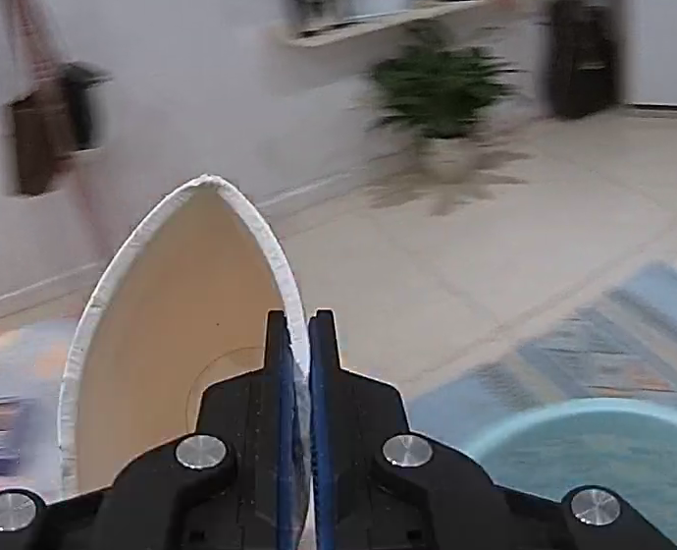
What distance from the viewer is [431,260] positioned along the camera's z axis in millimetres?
1731

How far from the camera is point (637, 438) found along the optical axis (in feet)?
1.38

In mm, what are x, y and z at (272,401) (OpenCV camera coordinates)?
(-10, 20, 95)

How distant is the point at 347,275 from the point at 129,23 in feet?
3.16

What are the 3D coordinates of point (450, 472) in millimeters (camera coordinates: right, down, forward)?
(15, 27, 78)

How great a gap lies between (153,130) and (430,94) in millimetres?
878

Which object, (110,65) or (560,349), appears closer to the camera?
(560,349)

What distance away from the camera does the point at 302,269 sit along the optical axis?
1.79 meters

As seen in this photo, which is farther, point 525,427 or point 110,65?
point 110,65

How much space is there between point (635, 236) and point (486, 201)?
512mm

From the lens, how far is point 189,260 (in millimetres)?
137

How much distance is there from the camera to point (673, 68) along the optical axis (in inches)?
83.91

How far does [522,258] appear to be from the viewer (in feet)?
5.48

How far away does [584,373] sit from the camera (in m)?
0.78

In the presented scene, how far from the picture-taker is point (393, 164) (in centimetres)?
217.1

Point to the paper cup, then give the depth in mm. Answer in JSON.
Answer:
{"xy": [176, 324], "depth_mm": 140}

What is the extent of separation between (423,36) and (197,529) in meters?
2.12
